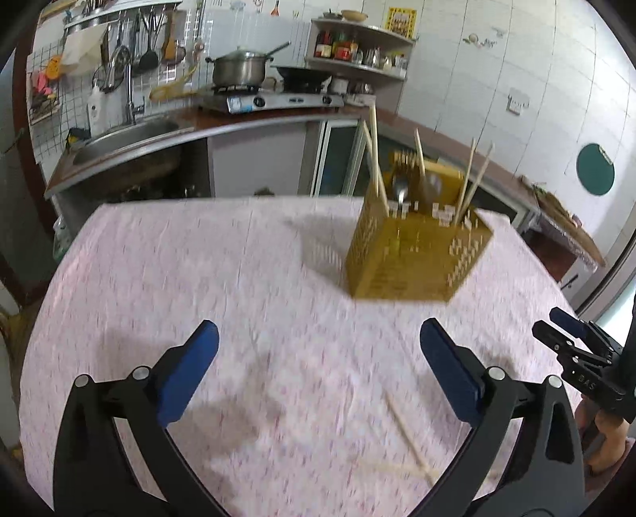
I'd like the distance from the camera to the steel sink @ (123, 139). Tell me briefly.
From where the picture was taken, the steel sink @ (123, 139) is about 25.5 in away.
How far from the camera would you say the steel pot @ (238, 69) is? Tell me briefly.
The distance from the camera to the steel pot @ (238, 69) is 31.2 in.
Distance, the steel sink @ (123, 139) to the pink-patterned tablecloth @ (258, 286)? Tell me briefly.
A string stretched from the steel sink @ (123, 139) to the pink-patterned tablecloth @ (258, 286) would measure 35.8 in.
Say the depth of the pink-patterned tablecloth @ (258, 286). Tell me briefly.
Looking through the camera, the pink-patterned tablecloth @ (258, 286) is about 11.5 in away.
In the actual world, the steel pot @ (238, 69) is how far from the metal spoon @ (399, 191)? Tell me briefly.
The Euclidean distance from the steel pot @ (238, 69) to the metal spoon @ (399, 191) measures 38.5 in.
Distance from the surface at (416, 188) to the surface at (139, 250)? Tell me briefly.
The distance separating the surface at (139, 250) and the surface at (416, 188) is roughly 15.4 in.
From this vantage point, how far off is the metal spoon @ (399, 191)? Tell me briefly.
The z-distance from the camera to the metal spoon @ (399, 191) is 11.2 in.
